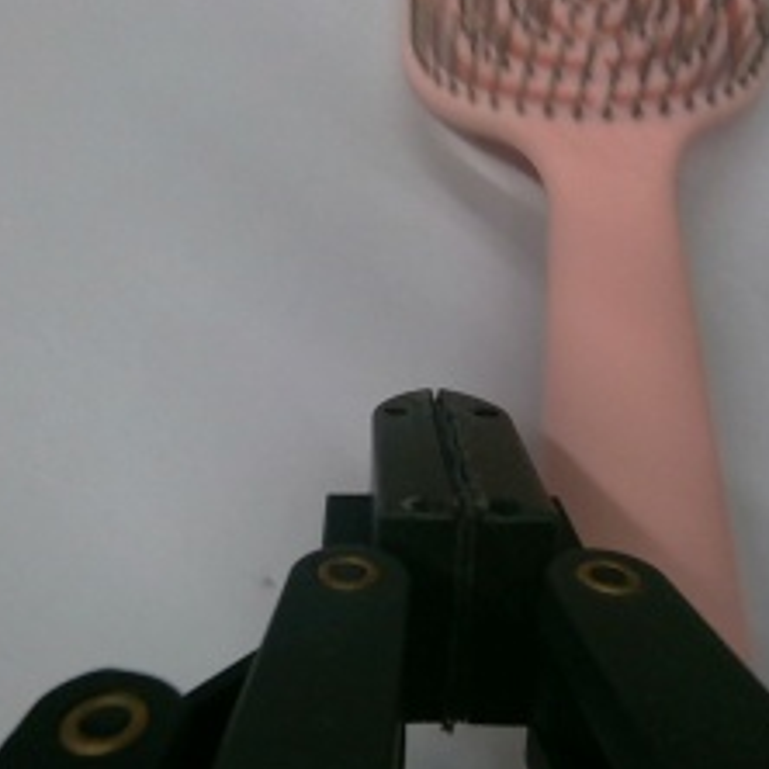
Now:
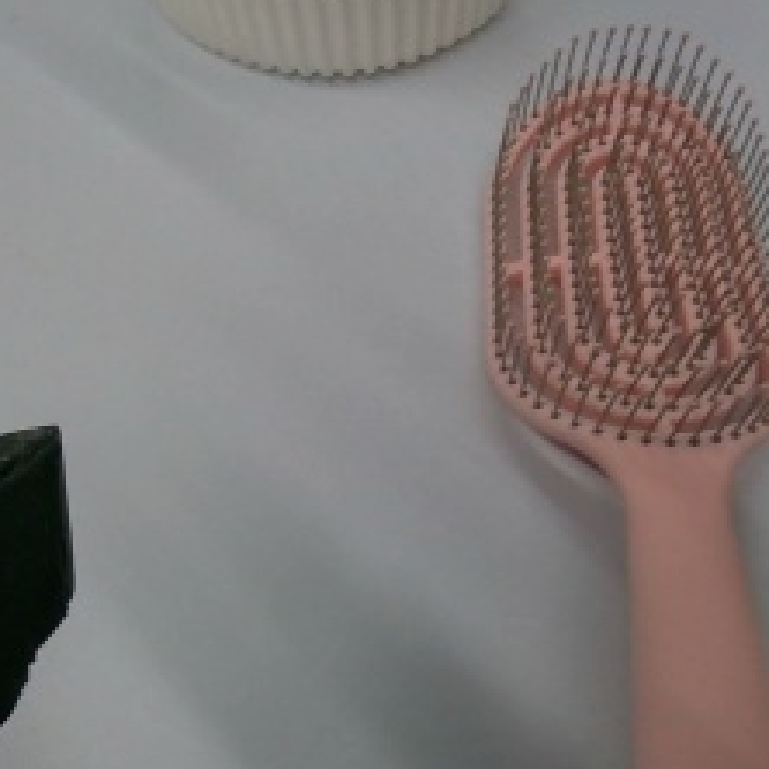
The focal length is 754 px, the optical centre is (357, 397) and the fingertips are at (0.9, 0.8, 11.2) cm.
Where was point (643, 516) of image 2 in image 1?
[568, 201]
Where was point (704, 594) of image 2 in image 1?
[632, 280]
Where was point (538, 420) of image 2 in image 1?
[456, 112]
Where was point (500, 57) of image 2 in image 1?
out of view
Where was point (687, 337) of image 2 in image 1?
[643, 2]
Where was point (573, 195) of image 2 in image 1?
out of view
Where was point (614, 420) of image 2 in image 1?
[544, 98]
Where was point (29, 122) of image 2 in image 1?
out of view
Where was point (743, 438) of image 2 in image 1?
[701, 109]
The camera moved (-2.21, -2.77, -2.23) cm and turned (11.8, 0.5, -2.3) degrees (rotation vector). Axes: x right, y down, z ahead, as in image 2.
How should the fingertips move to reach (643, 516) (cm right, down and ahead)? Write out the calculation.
Match in image 1: (568, 201)
Lens distortion: small
With the camera's turn undone = (568, 201) rotated by (-11.8, -0.5, 2.3) degrees = (559, 369)
Shift in y = 369 − 516 = -147 px
Pixels from centre = 369 − 397 = -28 px
Depth = (focal length × move down − pixels from centre × move ahead) / shift = (754 × (-2.77) − (-28) × (-2.23)) / (-147) = (-2088.58 − 62.44) / (-147) = -2151.02 / (-147) = 14.6 cm
Right of the camera = (x − centre x) × depth / focal length = (643 − 357) × 14.6 / 754 = 5.5 cm
Down from the camera = (y − centre y) × depth / focal length = (516 − 397) × 14.6 / 754 = 2.3 cm
From the fingertips = (right, down, depth) − fingertips = (5.5, 2.3, 14.6) − (0.9, 0.8, 11.2) = (4.6, 1.5, 3.4) cm
Would the fingertips close on that exact spot? no
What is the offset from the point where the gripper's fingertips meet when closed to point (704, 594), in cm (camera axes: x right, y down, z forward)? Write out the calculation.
Match in image 1: (632, 280)
Lens distortion: small
With the camera's turn undone = (632, 280) rotated by (-11.8, -0.5, 2.3) degrees = (623, 447)
Shift in y = 447 − 594 = -147 px
Pixels from centre = 447 − 397 = 50 px
Depth = (focal length × move down − pixels from centre × move ahead) / shift = (754 × (-2.77) − 50 × (-2.23)) / (-147) = (-2088.58 − (-111.5)) / (-147) = -1977.08 / (-147) = 13.4 cm
Right of the camera = (x − centre x) × depth / focal length = (704 − 357) × 13.4 / 754 = 6.2 cm
Down from the camera = (y − centre y) × depth / focal length = (594 − 397) × 13.4 / 754 = 3.5 cm
From the fingertips = (right, down, depth) − fingertips = (6.2, 3.5, 13.4) − (0.9, 0.8, 11.2) = (5.3, 2.7, 2.2) cm
Would the fingertips close on that exact spot? no
